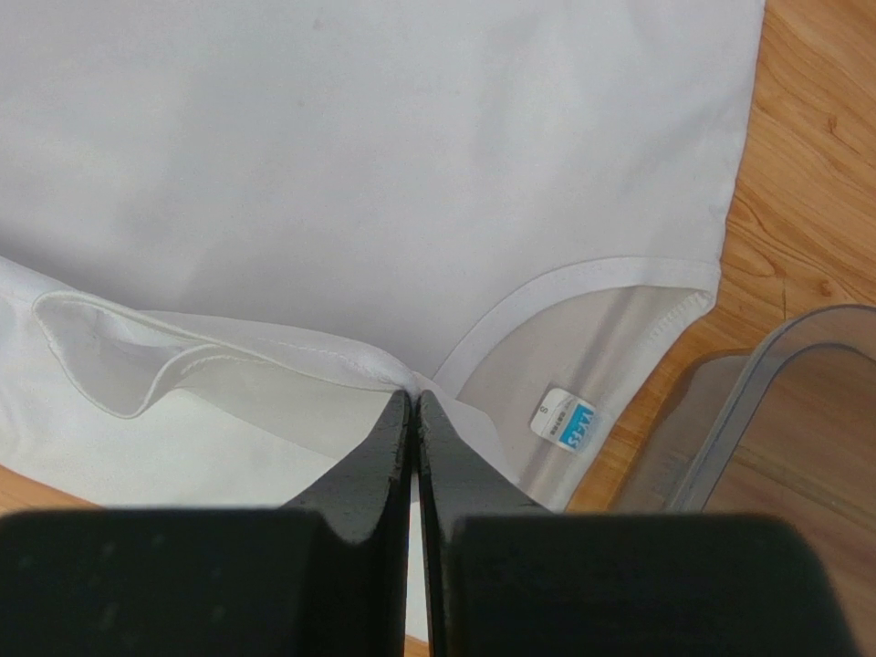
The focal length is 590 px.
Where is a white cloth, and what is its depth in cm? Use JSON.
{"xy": [368, 172], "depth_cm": 26.5}
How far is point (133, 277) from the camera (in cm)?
25.4
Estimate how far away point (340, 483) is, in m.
0.09
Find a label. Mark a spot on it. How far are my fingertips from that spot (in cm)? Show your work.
Where the fingertips would meet: pixel (417, 394), depth: about 14.9 cm
Label: pixel (562, 421), depth: about 28.7 cm
Ahead = object depth - fingertip depth = 28.7 - 14.9 = 13.8 cm
Right of the fingertips: about 7.0 cm
Down from the fingertips: about 2.9 cm
Total distance = sqrt(ahead^2 + right^2 + down^2) = sqrt(13.8^2 + 7.0^2 + 2.9^2) = 15.7 cm
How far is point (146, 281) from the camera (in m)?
0.26
